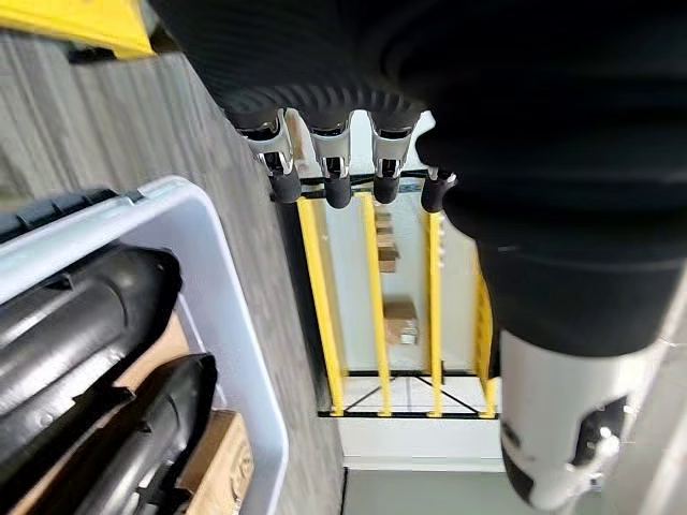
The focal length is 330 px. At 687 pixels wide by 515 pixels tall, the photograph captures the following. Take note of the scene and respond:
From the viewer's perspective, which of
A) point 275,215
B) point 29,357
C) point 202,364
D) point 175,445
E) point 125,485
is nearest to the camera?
point 29,357

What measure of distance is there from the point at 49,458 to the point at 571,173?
35.0 centimetres

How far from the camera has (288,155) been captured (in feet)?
0.49

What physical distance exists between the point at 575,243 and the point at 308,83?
6.6cm

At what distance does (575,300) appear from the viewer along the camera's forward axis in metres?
0.06

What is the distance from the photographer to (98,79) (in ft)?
2.23

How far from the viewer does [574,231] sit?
0.166 ft

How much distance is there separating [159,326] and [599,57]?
1.287 ft

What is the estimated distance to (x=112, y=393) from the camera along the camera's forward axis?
293 mm

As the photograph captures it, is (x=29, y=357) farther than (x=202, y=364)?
No

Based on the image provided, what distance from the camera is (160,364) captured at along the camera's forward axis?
358mm

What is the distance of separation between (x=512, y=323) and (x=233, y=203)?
46.81 inches

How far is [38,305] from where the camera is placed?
0.24 metres

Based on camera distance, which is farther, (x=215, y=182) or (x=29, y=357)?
(x=215, y=182)

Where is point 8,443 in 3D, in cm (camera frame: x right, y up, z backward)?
(-23.0, -11.1, -22.1)

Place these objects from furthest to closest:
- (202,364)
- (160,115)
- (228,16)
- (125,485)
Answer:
(160,115) → (202,364) → (125,485) → (228,16)

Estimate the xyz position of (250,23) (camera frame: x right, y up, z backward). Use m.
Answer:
(-0.019, 0.047, -0.063)

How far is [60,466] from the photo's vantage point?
9.78 inches

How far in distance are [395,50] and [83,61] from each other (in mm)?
853

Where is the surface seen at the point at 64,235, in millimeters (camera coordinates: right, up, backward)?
(-180, 26, -212)

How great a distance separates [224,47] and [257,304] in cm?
125.8

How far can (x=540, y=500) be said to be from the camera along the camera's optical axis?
0.07 metres

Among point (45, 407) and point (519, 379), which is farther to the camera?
point (45, 407)
